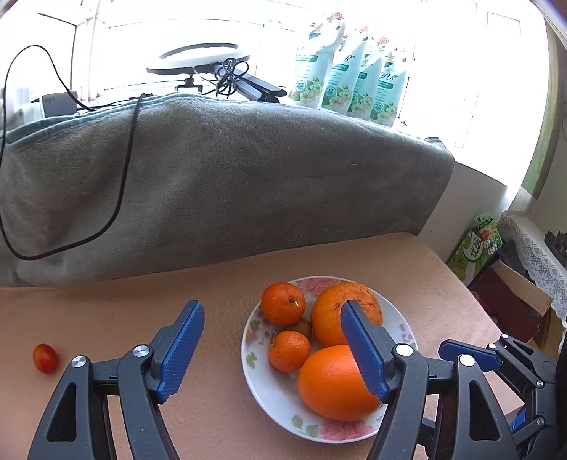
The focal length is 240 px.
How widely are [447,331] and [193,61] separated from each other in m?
0.600

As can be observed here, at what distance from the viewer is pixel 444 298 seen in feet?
0.981

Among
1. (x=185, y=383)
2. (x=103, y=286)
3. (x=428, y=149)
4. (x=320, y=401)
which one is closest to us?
(x=320, y=401)

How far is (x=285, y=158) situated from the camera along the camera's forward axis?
21.7cm

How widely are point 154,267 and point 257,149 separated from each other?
15.9cm

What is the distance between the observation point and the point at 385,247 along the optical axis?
36.3cm

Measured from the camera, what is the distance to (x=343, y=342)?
181 millimetres

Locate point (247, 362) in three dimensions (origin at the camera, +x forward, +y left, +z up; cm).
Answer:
(16.6, 2.8, -10.7)

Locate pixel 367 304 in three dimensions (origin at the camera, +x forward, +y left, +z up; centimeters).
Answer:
(19.7, -7.7, -6.7)

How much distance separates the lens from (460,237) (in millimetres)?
602

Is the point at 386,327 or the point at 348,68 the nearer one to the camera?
the point at 386,327

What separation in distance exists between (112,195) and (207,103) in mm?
118

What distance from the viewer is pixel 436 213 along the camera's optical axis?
439mm

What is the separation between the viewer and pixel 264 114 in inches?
7.70

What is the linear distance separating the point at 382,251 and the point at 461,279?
1.705ft

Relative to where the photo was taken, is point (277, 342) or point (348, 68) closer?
point (277, 342)

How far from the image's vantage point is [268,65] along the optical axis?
0.792m

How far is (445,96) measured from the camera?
1.131 metres

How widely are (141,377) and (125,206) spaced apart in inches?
6.71

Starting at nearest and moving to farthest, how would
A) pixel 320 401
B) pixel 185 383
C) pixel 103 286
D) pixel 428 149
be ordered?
pixel 320 401, pixel 185 383, pixel 103 286, pixel 428 149

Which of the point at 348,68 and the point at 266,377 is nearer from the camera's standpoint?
the point at 266,377

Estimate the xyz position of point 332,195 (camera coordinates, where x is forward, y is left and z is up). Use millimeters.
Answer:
(275, -59, 41)

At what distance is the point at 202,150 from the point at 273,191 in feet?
0.272
